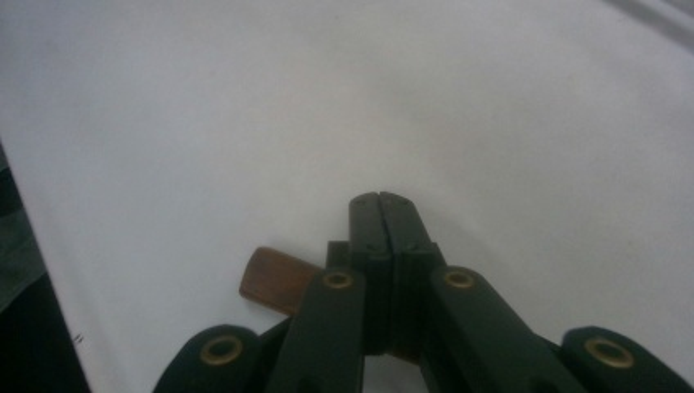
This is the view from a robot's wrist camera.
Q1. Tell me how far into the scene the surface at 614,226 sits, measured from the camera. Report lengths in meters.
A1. About 0.106 meters.

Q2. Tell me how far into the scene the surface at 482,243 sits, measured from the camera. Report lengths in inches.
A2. About 4.3 inches.

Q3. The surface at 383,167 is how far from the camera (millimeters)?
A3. About 123 millimeters.

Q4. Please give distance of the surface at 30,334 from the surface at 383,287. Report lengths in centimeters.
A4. About 14.0 centimeters.

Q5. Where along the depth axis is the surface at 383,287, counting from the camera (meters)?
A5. About 0.075 meters.

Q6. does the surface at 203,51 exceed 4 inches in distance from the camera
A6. Yes.

